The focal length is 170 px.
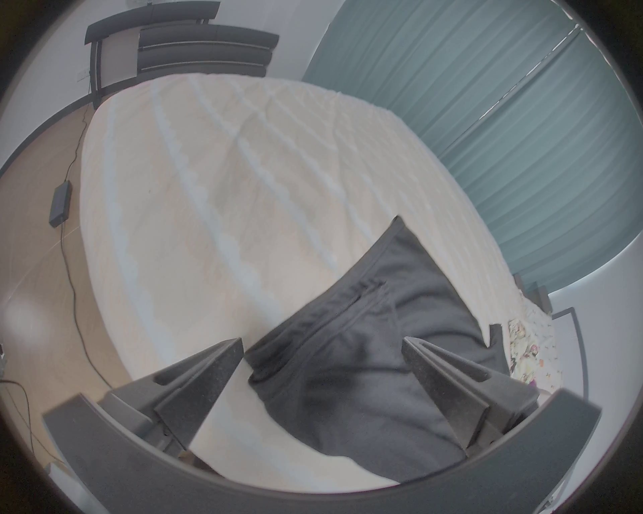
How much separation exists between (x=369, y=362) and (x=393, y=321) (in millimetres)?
54

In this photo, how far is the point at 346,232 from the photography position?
0.20 m

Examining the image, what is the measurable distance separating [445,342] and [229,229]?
0.976ft

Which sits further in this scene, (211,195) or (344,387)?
(211,195)

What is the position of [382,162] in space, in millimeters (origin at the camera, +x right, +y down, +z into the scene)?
(139, -213, 351)

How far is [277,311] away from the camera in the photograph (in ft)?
0.42

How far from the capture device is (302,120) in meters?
0.29

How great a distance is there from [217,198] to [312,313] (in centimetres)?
13.4

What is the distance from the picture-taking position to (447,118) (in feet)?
3.03

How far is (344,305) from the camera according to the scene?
152 millimetres

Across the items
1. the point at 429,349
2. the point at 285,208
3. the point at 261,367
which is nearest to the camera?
the point at 429,349

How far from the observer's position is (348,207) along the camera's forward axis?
22.0cm

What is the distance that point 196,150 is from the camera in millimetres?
149

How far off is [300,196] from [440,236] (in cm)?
31.5

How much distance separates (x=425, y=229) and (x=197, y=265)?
1.177ft

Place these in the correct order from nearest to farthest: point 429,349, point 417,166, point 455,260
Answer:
point 429,349
point 455,260
point 417,166

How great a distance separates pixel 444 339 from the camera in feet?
0.65

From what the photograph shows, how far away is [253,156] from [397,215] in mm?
232

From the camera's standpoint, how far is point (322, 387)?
110 mm

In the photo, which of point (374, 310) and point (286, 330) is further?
point (374, 310)

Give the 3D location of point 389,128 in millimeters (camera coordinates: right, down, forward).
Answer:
(280, -527, 583)

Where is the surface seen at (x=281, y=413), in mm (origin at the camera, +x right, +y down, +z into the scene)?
(-27, 109, 94)

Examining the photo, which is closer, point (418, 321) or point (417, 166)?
point (418, 321)
